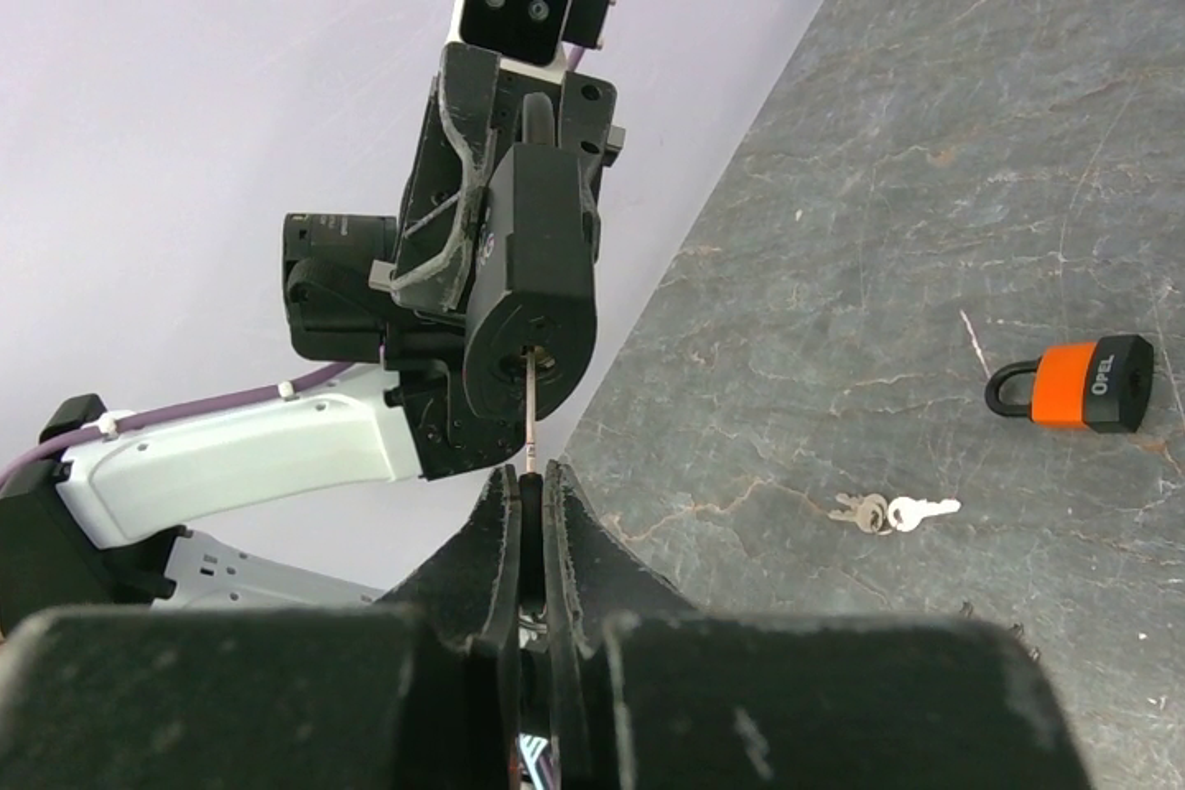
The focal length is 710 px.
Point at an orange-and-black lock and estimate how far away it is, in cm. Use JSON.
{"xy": [1092, 385], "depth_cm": 33.7}
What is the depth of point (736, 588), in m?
0.50
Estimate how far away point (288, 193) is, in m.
0.67
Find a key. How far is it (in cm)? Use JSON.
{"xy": [907, 511], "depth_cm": 41.6}
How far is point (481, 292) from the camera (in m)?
0.17
